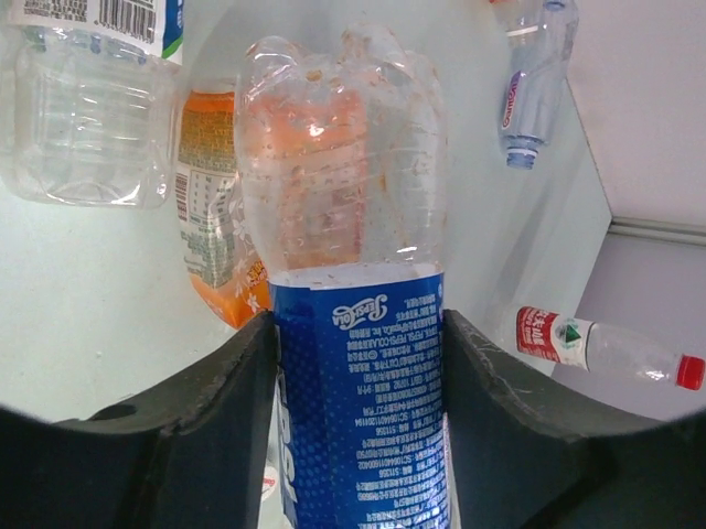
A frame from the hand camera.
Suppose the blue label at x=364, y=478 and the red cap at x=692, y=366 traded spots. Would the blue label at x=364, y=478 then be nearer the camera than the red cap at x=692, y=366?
no
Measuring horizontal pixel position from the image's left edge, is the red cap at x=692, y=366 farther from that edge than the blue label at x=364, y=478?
yes
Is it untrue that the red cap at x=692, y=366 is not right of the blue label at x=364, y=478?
yes
